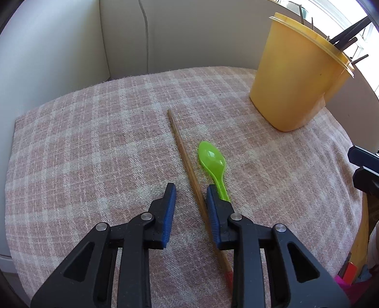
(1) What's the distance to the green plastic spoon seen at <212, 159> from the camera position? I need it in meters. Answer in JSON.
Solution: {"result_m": 0.131}
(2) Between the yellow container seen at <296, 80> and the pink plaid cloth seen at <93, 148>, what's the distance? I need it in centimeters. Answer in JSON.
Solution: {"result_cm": 20.9}
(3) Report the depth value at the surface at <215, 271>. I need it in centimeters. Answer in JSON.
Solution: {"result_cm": 8.7}
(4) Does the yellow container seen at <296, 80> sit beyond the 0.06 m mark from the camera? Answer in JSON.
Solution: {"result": true}
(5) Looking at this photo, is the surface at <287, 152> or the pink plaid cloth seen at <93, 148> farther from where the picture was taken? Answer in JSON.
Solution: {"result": "surface at <287, 152>"}
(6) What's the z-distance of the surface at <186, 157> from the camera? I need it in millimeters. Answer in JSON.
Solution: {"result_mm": 130}
